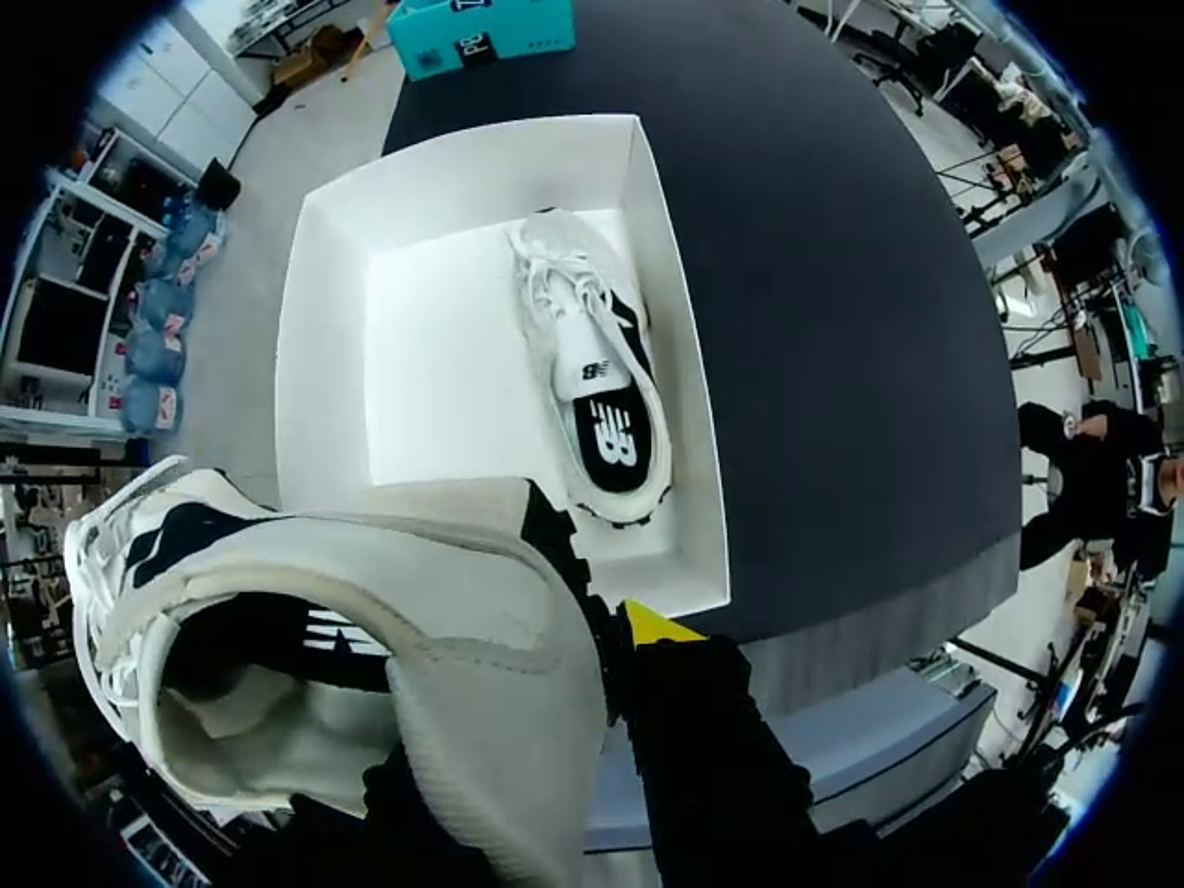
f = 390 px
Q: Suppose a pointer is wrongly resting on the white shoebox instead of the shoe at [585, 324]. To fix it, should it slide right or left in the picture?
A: right
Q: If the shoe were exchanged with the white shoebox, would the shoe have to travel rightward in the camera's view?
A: no
